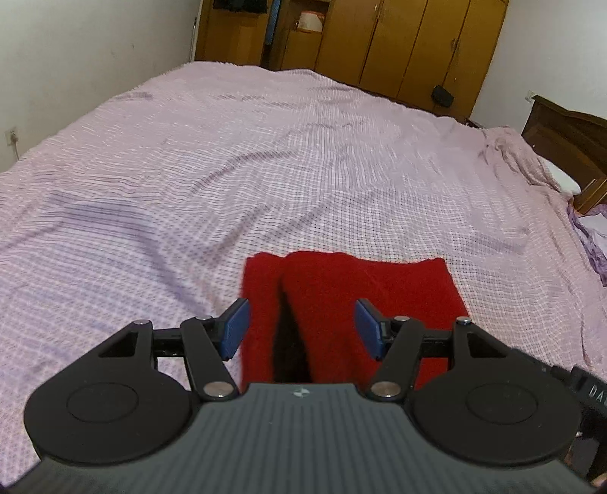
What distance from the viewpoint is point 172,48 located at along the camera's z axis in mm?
2214

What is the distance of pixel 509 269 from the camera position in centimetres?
43.6

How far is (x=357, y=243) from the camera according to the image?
1.295 feet

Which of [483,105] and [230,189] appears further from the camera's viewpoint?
[483,105]

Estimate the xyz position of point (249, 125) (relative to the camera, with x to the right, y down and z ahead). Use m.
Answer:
(-0.126, -0.277, 0.616)

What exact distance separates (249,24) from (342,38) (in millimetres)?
1061

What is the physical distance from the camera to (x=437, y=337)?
0.304 ft

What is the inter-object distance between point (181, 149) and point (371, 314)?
48.4cm

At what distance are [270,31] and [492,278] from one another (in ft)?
10.386

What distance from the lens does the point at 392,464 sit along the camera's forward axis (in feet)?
0.125

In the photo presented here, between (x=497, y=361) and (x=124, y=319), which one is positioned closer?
(x=497, y=361)

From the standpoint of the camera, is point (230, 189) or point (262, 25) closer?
point (230, 189)

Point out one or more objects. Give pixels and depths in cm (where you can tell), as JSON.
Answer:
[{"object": "red knitted garment", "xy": [332, 298]}, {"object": "bed", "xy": [264, 152], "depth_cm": 52.0}]

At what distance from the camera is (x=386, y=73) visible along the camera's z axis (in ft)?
7.286

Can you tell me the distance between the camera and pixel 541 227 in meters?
0.603

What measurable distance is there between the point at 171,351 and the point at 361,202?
16.15 inches

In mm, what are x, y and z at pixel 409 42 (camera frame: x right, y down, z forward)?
(977, -1843, 1988)

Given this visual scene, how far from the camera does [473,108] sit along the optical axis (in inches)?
90.52
